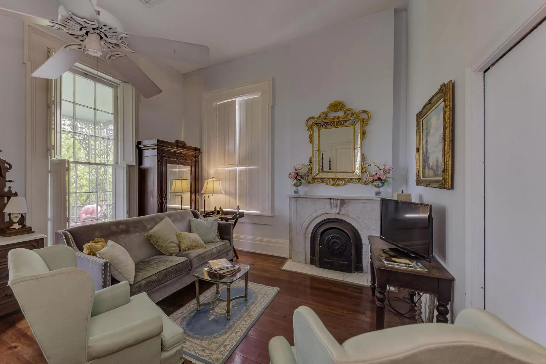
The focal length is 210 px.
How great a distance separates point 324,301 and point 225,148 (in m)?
3.34

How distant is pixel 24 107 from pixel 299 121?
3.70m

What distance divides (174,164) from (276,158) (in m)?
1.94

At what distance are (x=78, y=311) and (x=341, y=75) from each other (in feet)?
13.1

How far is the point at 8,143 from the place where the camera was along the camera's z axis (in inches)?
96.9

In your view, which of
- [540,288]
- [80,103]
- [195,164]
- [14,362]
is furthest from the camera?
[195,164]

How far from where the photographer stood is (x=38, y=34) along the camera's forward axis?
2.64 m

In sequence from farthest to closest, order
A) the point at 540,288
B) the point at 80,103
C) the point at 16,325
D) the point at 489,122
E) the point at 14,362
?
the point at 80,103
the point at 16,325
the point at 14,362
the point at 489,122
the point at 540,288

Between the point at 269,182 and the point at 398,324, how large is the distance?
2.74 meters

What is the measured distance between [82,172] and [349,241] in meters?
4.20

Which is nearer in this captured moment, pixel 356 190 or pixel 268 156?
pixel 356 190

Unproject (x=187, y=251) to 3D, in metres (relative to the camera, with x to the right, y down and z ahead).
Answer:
(-1.10, 0.90, 2.72)

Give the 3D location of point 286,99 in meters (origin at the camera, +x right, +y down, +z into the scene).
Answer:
(0.25, -1.54, 3.94)

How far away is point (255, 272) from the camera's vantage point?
3.19m

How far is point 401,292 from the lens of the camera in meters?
2.67

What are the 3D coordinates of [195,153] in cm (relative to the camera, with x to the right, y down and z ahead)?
(-163, -60, 447)

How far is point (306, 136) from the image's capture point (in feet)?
12.1

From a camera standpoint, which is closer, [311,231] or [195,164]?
[311,231]

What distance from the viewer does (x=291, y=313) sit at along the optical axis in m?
2.17

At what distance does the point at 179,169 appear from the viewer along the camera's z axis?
13.9 ft

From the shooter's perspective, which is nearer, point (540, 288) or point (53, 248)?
point (540, 288)

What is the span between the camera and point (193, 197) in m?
4.37

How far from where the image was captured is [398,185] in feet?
10.4
